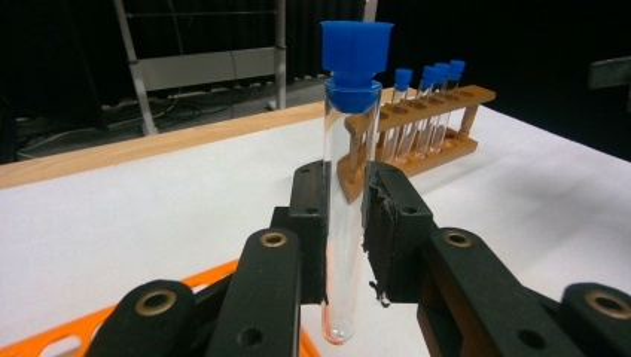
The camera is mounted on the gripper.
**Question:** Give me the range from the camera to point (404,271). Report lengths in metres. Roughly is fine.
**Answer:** approximately 0.08 metres

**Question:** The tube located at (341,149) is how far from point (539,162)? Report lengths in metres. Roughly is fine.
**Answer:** approximately 0.48 metres

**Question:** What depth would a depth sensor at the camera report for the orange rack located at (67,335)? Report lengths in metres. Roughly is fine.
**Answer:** approximately 0.17 metres

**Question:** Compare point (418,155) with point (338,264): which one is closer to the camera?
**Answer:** point (338,264)

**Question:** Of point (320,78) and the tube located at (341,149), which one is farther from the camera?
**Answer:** point (320,78)

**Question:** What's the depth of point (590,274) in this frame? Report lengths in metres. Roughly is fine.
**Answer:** approximately 0.28 metres

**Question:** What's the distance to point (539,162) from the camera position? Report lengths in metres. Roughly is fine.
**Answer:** approximately 0.44 metres

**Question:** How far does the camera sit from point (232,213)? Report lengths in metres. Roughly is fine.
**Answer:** approximately 0.32 metres

